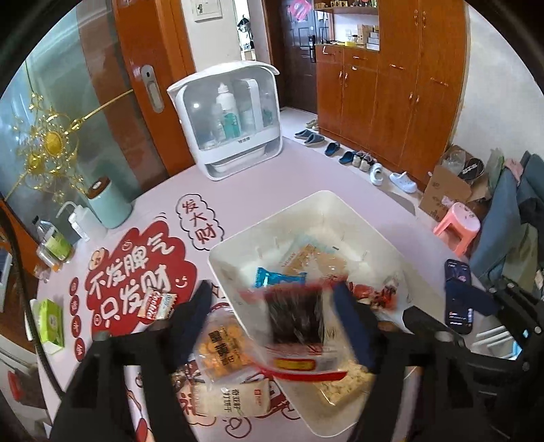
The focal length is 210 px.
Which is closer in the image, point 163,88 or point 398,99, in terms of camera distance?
point 163,88

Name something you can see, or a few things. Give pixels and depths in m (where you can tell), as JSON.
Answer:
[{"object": "tan packet", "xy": [313, 255], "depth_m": 0.352}, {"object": "white bin", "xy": [370, 224]}, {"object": "blue-wrapped snack", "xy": [279, 277], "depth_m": 0.304}, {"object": "orange cracker bag", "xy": [221, 346], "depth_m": 0.256}, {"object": "pale biscuit pack", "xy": [235, 398], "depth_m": 0.229}, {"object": "white storage cabinet", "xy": [235, 122], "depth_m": 0.488}]

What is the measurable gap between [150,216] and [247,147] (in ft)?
1.070

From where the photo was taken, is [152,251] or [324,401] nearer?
[324,401]

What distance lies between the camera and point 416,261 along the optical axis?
0.344 m

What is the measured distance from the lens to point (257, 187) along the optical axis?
530mm

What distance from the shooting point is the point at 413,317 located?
0.350ft

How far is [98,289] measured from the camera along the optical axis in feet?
1.234

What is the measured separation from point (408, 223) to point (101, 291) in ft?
2.456

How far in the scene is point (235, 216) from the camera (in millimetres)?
472

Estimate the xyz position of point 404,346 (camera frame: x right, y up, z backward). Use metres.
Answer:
(0.055, -0.048, -0.063)

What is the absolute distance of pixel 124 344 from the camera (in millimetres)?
64

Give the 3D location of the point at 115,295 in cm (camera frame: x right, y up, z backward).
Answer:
(-35.4, -15.0, -36.5)

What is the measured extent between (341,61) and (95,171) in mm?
1952

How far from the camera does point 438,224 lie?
123.2cm

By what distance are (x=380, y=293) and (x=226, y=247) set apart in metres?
0.246

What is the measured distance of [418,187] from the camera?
1.468 meters

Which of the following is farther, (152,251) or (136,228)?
(136,228)
